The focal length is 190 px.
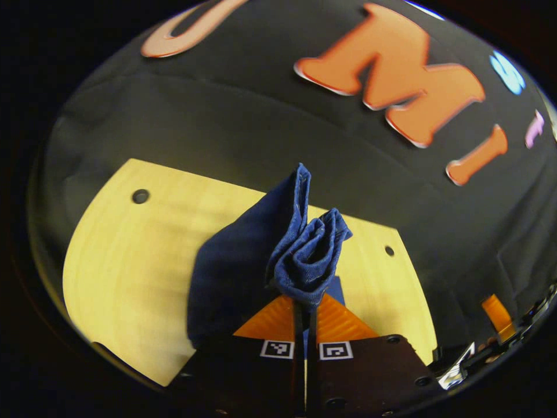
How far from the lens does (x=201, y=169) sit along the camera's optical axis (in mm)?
495

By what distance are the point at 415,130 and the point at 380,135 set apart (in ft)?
0.271

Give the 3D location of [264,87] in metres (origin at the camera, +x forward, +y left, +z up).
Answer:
(0.274, 0.036, 0.251)

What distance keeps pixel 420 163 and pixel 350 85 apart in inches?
11.50

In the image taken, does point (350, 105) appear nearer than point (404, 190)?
Yes

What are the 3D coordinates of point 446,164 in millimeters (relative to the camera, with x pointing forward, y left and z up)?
(325, -433, 142)

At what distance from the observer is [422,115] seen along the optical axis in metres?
0.247

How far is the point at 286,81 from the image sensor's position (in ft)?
0.841

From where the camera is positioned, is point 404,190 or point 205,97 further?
point 404,190

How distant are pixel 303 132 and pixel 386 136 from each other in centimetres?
18.3

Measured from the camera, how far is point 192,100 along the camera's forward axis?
29.5cm

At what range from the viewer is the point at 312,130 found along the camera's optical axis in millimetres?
353

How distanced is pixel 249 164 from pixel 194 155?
15.7 centimetres

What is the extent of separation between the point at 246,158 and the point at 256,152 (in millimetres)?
34

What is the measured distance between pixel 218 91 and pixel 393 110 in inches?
13.45

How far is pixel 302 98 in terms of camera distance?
11.25 inches

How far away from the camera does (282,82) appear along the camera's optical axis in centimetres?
26.0

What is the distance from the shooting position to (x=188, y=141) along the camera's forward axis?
0.405m

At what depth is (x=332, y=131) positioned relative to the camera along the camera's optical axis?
13.63 inches

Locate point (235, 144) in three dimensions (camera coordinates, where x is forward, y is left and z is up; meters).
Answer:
(0.408, 0.105, 0.172)
